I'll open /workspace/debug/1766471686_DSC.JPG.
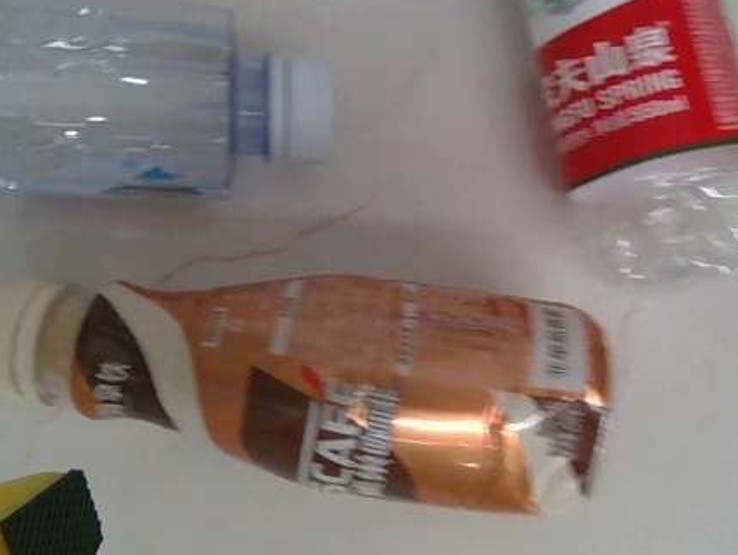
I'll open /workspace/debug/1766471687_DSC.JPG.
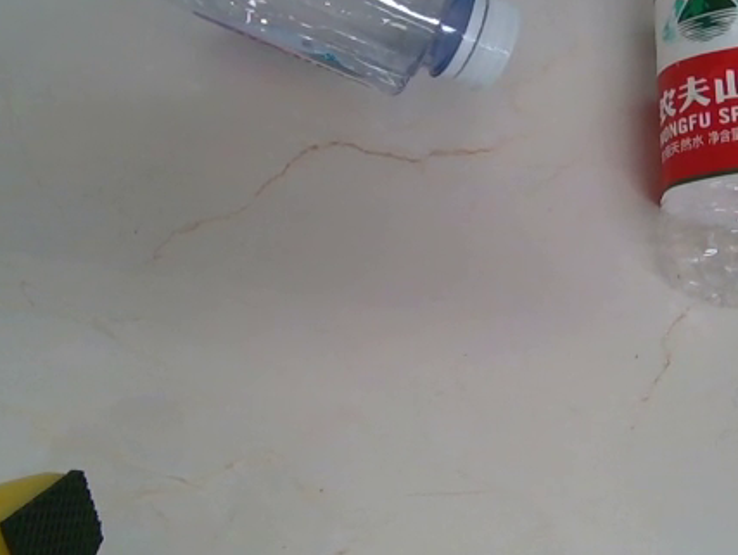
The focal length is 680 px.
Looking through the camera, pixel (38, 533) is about 9 centimetres away.
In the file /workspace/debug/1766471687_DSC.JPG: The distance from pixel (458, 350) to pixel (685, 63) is 14 centimetres.
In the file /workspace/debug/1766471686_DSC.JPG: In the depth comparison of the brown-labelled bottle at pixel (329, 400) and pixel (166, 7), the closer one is the brown-labelled bottle at pixel (329, 400).
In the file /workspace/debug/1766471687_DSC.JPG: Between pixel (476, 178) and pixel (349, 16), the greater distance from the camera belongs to pixel (476, 178).
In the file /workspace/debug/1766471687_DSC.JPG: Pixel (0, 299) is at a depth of 19 centimetres.
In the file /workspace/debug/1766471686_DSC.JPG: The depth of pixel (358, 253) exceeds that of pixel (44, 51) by 5 centimetres.
